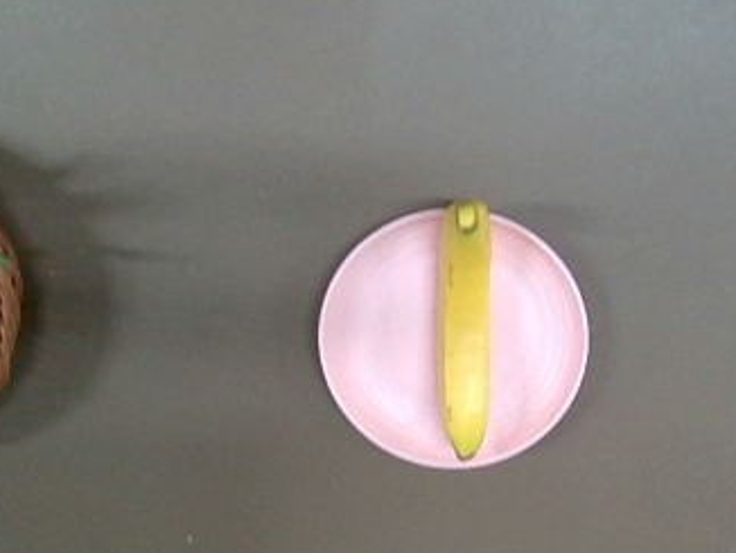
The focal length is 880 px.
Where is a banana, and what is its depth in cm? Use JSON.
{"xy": [468, 222], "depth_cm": 58.1}
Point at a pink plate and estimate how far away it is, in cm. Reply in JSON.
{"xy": [378, 310], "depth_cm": 64.7}
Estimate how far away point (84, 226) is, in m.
0.64
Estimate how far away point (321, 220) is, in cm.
64.2
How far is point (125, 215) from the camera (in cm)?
64.2
